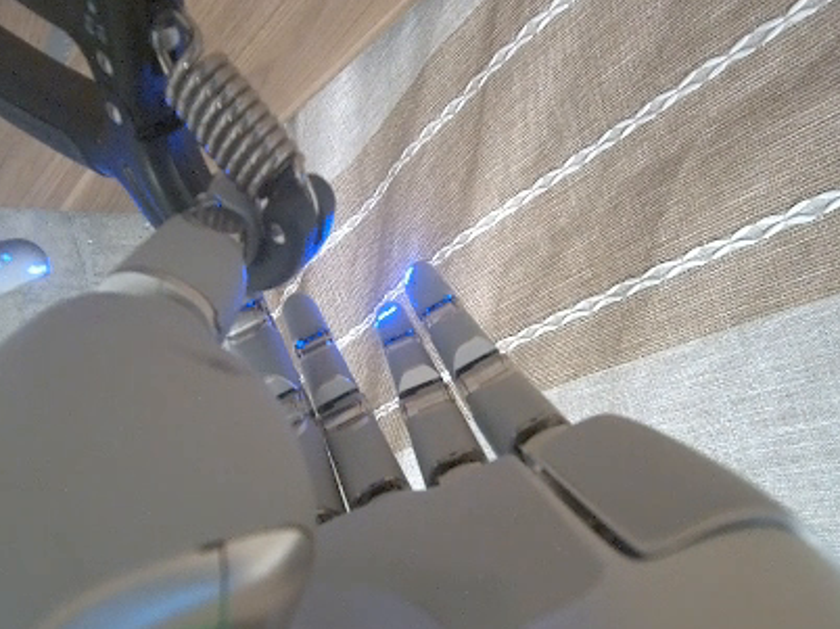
So how far away from us is the coil spring located at (x=232, y=124) in this picture? I'd say 9.6 cm.
What gripper opening do I need for the coil spring located at (x=232, y=124)? Close to 1.5 cm.
